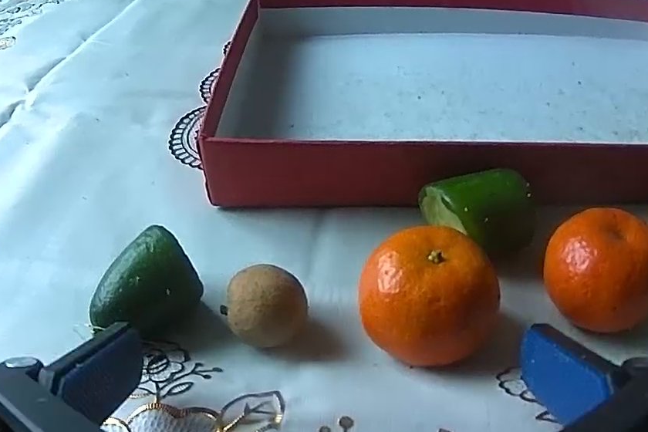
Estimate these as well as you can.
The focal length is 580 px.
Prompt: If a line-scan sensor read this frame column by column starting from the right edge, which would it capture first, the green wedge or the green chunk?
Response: the green chunk

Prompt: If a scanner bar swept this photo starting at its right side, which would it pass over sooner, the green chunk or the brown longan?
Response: the green chunk

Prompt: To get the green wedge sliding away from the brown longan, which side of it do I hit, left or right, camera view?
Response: right

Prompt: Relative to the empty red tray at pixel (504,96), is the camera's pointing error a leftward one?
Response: yes

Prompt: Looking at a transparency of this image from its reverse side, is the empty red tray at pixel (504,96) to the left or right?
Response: left

